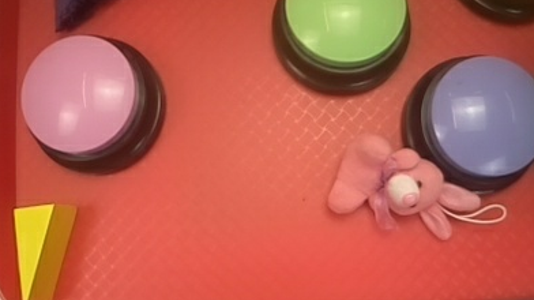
Shifting the green button at 346,12 onto where the lilac-blue button at 482,117 is means going, along the camera's axes, 0.078 m to the right, 0.062 m down and 0.004 m back.
The vertical direction in the picture that takes the yellow wedge to the pink button at 86,96 is up.
Moving the yellow wedge over to the lilac-blue button at 482,117 requires a horizontal shift in the frame to the right.
Measured along the camera's axes, the move that sends the small pink plush bunny at 398,187 to where the lilac-blue button at 482,117 is comes to 0.049 m to the right, 0.040 m up and 0.001 m forward.
In image terms, the vertical direction the small pink plush bunny must move to reach the red tray at 237,278 is down.
Left/right direction to push the pink button at 86,96 to the red tray at 237,278: right.
